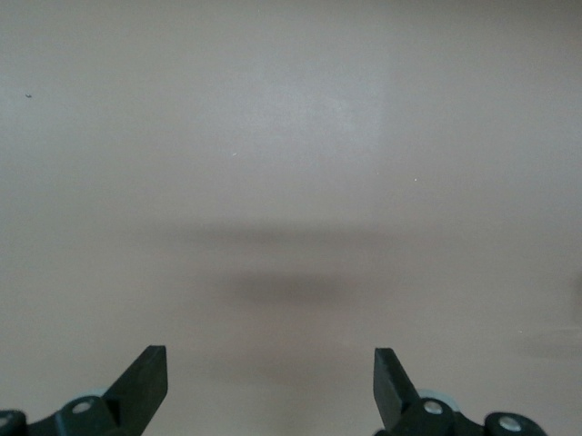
Of the pair pixel (558,50) and pixel (85,376), the one farther out is pixel (85,376).
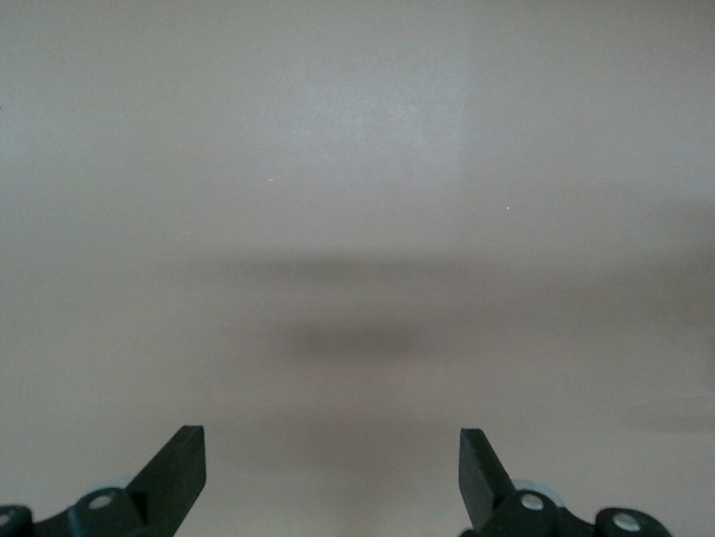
Of the pair pixel (208,452) and pixel (148,188), the one farther out is pixel (208,452).
